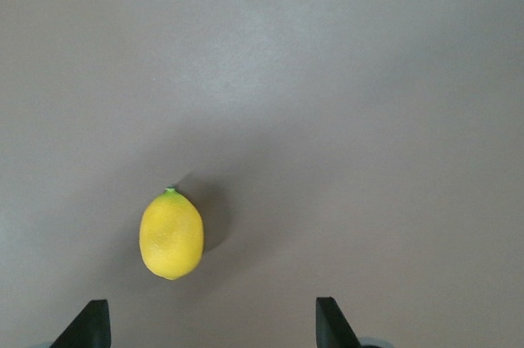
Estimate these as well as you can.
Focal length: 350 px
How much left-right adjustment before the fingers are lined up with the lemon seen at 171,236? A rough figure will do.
2 inches to the left

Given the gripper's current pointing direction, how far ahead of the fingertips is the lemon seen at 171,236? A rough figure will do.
Approximately 7 inches

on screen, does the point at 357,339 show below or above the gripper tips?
Below

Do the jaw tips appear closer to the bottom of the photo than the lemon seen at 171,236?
Yes

